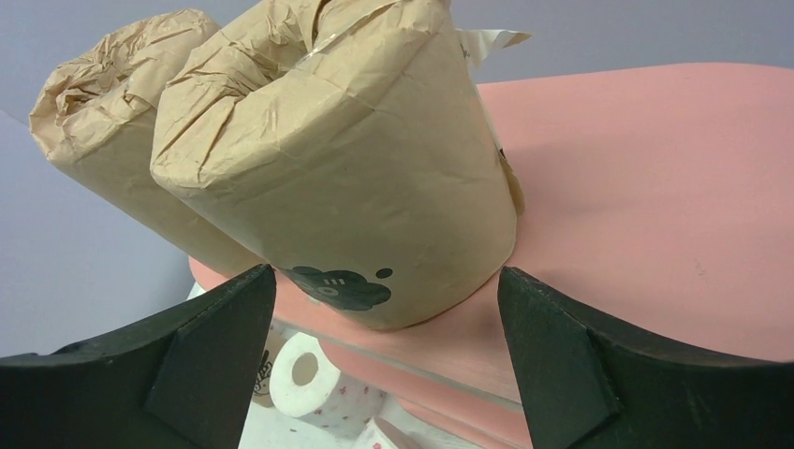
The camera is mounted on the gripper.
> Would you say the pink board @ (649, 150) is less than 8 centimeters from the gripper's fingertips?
Nope
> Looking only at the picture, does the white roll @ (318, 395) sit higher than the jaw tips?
Nope
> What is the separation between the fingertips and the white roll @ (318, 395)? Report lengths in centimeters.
37.4
